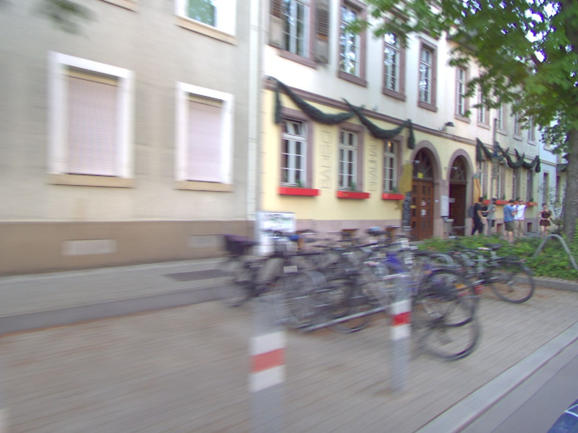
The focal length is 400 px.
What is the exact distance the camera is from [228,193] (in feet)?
31.5

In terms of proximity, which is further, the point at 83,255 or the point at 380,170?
the point at 380,170

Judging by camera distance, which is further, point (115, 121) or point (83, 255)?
point (115, 121)

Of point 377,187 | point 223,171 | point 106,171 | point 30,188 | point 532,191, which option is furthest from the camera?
point 532,191

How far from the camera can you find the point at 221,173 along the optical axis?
31.6 ft

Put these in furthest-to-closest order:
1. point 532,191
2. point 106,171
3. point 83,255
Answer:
point 532,191 → point 106,171 → point 83,255

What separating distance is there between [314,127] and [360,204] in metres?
3.15

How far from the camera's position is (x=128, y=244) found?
25.6 ft

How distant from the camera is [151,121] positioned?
26.7ft

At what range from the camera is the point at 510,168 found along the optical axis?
2254cm

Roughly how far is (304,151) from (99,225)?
622 centimetres

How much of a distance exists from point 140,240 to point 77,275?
160 centimetres

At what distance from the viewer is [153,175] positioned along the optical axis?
8207 mm

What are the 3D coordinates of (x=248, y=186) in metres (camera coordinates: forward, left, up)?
(10.00, 1.03, 0.74)

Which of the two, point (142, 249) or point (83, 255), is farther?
point (142, 249)

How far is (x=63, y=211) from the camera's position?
23.0 ft

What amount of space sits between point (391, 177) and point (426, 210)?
112 inches

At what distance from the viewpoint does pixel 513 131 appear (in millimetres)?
22614

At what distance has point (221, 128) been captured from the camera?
957 cm

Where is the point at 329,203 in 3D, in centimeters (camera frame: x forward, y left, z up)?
(1221, -119, 38)

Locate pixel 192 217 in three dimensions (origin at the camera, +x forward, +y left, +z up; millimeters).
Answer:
(8928, 2195, -18)

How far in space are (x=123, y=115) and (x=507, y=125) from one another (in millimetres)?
20929

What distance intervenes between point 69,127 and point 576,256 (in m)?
10.3
